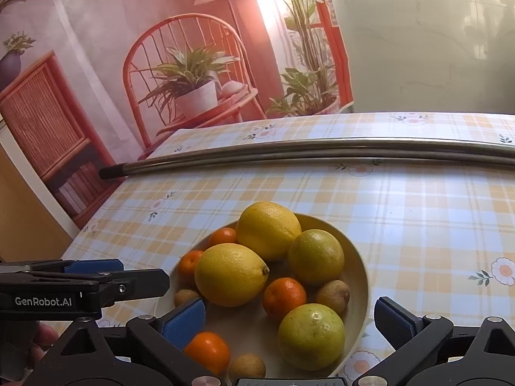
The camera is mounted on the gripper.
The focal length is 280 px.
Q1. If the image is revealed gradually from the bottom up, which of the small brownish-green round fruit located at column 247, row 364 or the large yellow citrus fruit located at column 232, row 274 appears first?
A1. The small brownish-green round fruit

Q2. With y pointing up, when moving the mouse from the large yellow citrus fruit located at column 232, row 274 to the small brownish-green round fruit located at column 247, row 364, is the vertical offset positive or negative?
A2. Negative

